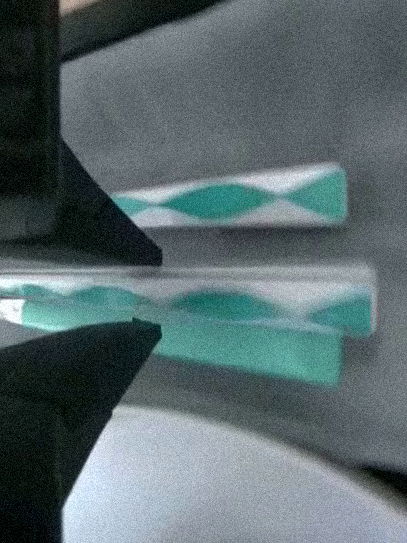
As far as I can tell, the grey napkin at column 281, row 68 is 100mm from the camera.
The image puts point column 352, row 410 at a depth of 114mm.
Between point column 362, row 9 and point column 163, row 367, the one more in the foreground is point column 362, row 9.
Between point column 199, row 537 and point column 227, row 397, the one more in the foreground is point column 227, row 397.
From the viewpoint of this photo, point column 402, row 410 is 109mm away.
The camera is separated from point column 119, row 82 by 117mm.
